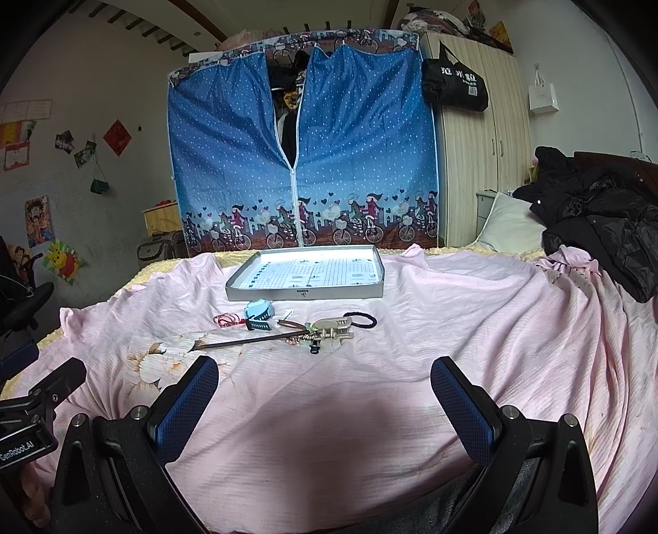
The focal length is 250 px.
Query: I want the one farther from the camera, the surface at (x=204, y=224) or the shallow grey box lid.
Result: The surface at (x=204, y=224).
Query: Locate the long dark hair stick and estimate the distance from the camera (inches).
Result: (x=247, y=342), 13.1 in
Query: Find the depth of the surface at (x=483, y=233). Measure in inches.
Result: Roughly 34.1 in.
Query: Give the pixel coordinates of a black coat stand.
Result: There isn't a black coat stand in this view.
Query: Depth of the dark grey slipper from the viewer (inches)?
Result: There isn't a dark grey slipper in this view.
